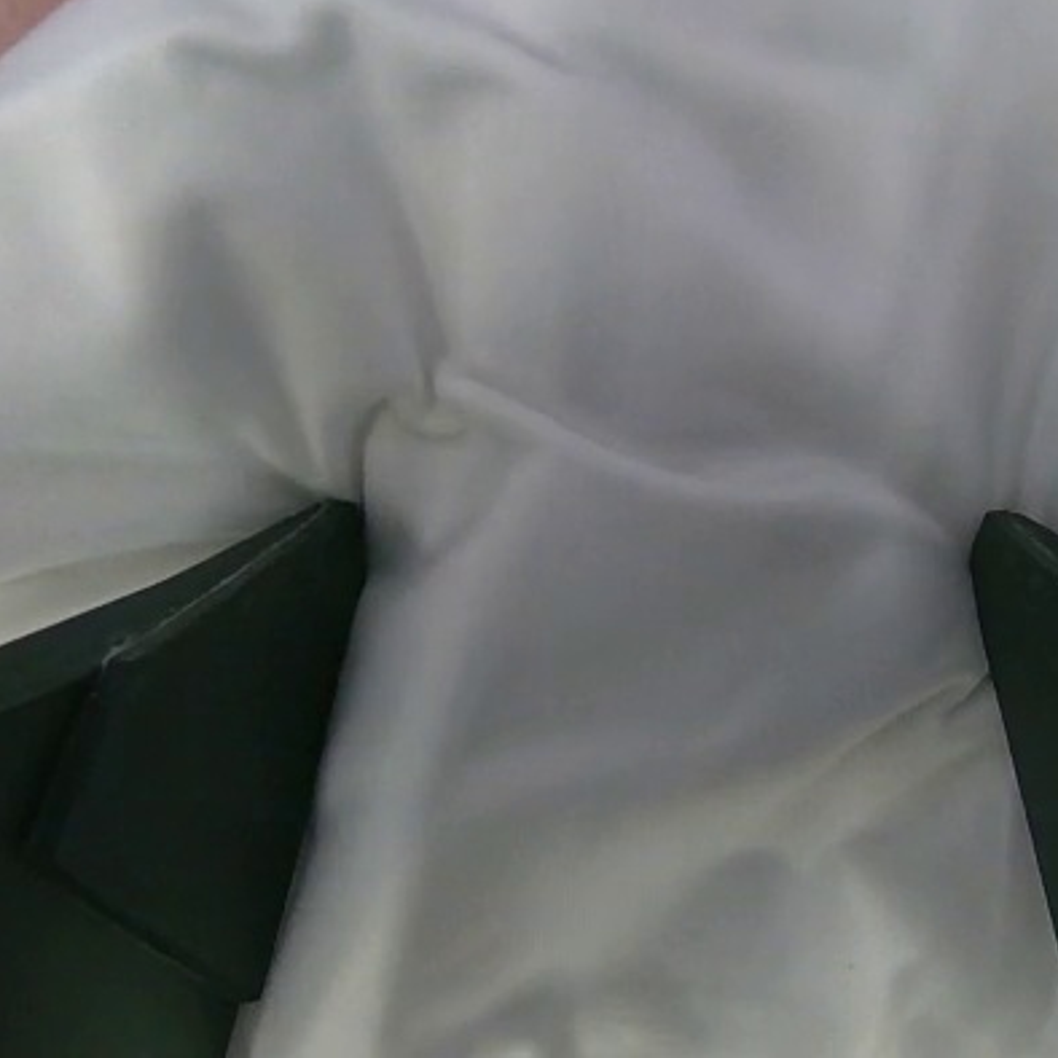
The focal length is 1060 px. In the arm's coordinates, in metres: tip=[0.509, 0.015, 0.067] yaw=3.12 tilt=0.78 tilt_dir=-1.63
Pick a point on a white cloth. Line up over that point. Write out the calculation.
White cloth: pixel (691, 186)
Spot straight below the gripper: (666, 539)
Error right in the picture ≈ 0.003 m
Error up in the picture ≈ 0.048 m
Picture right, in the arm's axes = (cos(yaw), sin(yaw)) = (cos(3.12), sin(3.12)) = (-1.000, 0.022)
Picture up, in the arm's axes = (-sin(yaw), cos(yaw)) = (-0.022, -1.000)
Move = error right · picture right + error up · picture up = 0.003 · (-1.000, 0.022) + 0.048 · (-0.022, -1.000) = (-0.004, -0.048) m
Goal = tip + move = (0.509, 0.015) + (-0.004, -0.048) = (0.505, -0.033) m
Distance to move = √((-0.004)² + (-0.048)²) = 0.048 m
Already lined up (within 0.02 m)? 0.048 ≥ 0.02, so no
